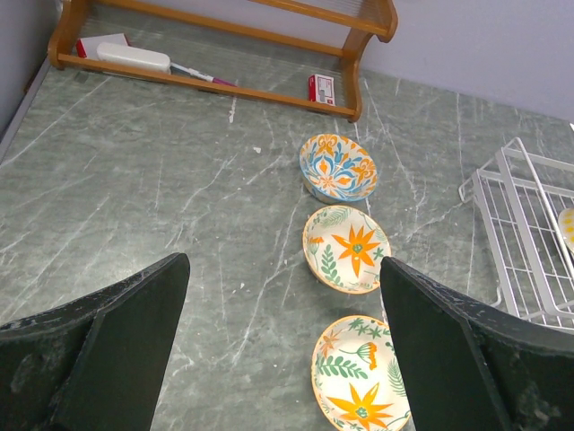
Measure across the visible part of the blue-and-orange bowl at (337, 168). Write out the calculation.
True size ≈ 11.0 cm
Edges: (302, 171), (374, 163)
Size in pixels = √((374 - 302)² + (171 - 163)²) = 72 px
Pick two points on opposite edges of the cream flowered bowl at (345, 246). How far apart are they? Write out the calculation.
True size ≈ 10.8 cm
Edges: (331, 286), (358, 210)
Size in pixels = √((358 - 331)² + (286 - 210)²) = 81 px
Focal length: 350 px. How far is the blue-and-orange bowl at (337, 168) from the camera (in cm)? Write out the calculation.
Depth = focal length × true size / size in pixels = 350 × 11.0 / 72 = 53.5 cm
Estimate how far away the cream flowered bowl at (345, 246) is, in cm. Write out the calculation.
Depth = focal length × true size / size in pixels = 350 × 10.8 / 81 = 46.7 cm
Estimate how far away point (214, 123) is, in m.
0.554
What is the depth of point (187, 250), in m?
0.442
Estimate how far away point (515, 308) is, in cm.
49.4
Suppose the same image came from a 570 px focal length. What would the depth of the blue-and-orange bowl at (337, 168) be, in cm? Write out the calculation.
Depth = focal length × true size / size in pixels = 570 × 11.0 / 72 = 87.1 cm
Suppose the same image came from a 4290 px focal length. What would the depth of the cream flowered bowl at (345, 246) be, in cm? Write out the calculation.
Depth = focal length × true size / size in pixels = 4290 × 10.8 / 81 = 572.0 cm
